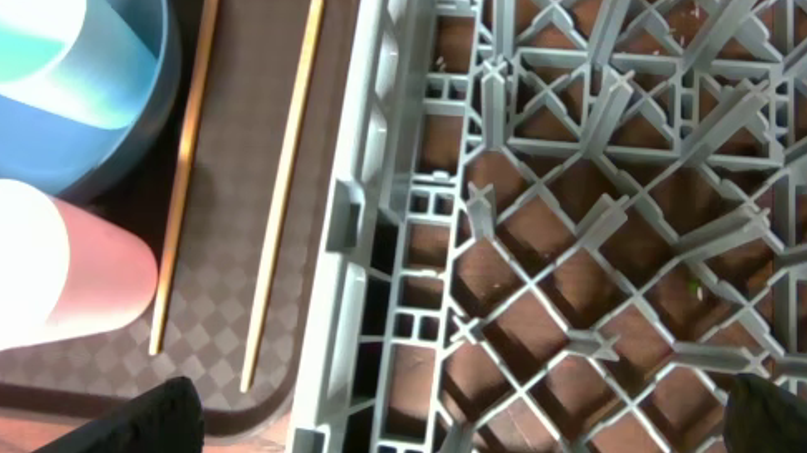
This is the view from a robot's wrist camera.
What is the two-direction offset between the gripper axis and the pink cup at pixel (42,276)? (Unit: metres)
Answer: Left 0.176 m / down 0.044 m.
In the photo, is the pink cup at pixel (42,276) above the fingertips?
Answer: Yes.
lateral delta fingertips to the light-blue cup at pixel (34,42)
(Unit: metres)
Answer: Left 0.224 m.
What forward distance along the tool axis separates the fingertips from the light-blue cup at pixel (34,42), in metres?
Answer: Roughly 0.226 m.
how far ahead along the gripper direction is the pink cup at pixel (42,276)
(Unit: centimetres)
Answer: Roughly 12.6 cm.
